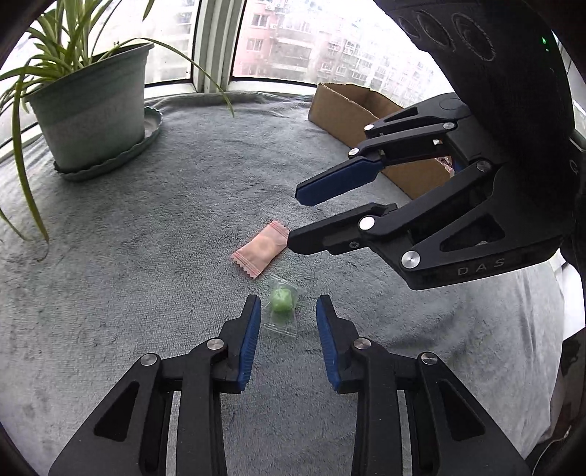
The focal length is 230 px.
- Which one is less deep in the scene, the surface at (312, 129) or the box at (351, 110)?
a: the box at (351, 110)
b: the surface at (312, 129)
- a
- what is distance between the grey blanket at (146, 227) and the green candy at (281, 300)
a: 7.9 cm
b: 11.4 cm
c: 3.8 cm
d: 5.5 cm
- b
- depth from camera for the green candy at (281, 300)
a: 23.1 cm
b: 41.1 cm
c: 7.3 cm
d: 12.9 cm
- d
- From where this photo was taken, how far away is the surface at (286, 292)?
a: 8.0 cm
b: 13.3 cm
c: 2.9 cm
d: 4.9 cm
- b
